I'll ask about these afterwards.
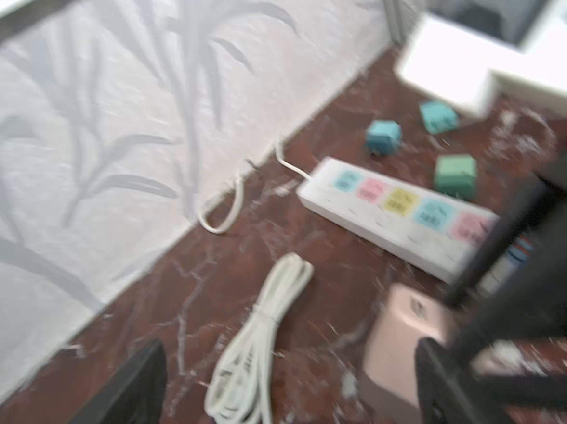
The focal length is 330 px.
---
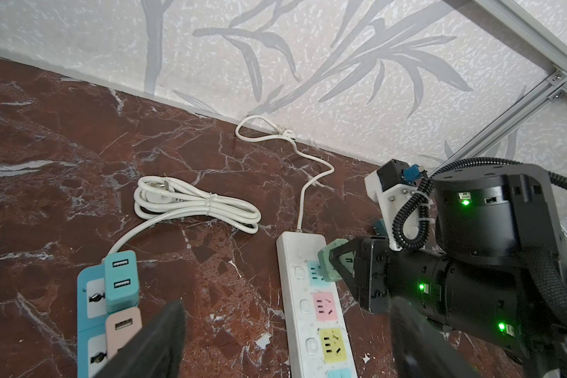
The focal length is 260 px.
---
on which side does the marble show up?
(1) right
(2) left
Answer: 2
